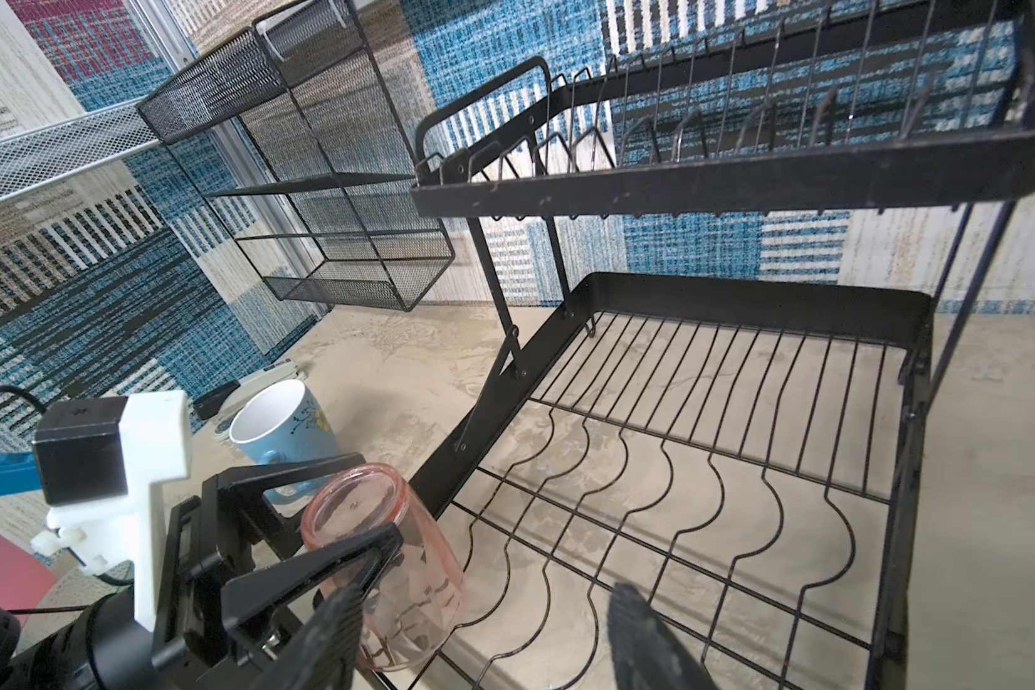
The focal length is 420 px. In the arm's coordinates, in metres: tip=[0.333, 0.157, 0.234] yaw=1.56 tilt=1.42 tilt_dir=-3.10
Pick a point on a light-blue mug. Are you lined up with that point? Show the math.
Light-blue mug: at (279, 429)
Where the gripper would land if lowered straight down: below the picture
Offset right in the picture ≈ -0.247 m
Offset up in the picture ≈ 0.252 m
Picture right, in the arm's axes = (cos(yaw), sin(yaw)) = (cos(1.56), sin(1.56)) = (0.011, 1.000)
Picture up, in the arm's axes = (-sin(yaw), cos(yaw)) = (-1.000, 0.011)
Move = offset right × picture right + offset up × picture up = -0.247 × (0.011, 1.000) + 0.252 × (-1.000, 0.011) = (-0.255, -0.244) m
Goal = tip + move = (0.333, 0.157) + (-0.255, -0.244) = (0.078, -0.087) m
Length of the move = √((-0.255)² + (-0.244)²) = 0.353 m
Lined up (within 0.02 m)? 0.353 ≥ 0.02, so no
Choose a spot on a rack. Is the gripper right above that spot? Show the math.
Rack: at (688, 448)
Where the gripper would land if lowered straight down: below the picture
Offset right in the picture ≈ 0.113 m
Offset up in the picture ≈ 0.209 m
Picture right, in the arm's axes = (cos(yaw), sin(yaw)) = (cos(1.56), sin(1.56)) = (0.011, 1.000)
Picture up, in the arm's axes = (-sin(yaw), cos(yaw)) = (-1.000, 0.011)
Move = offset right × picture right + offset up × picture up = 0.113 × (0.011, 1.000) + 0.209 × (-1.000, 0.011) = (-0.208, 0.115) m
Goal = tip + move = (0.333, 0.157) + (-0.208, 0.115) = (0.125, 0.272) m
Length of the move = √((-0.208)² + 0.115²) = 0.238 m
Lined up (within 0.02 m)? 0.238 ≥ 0.02, so no
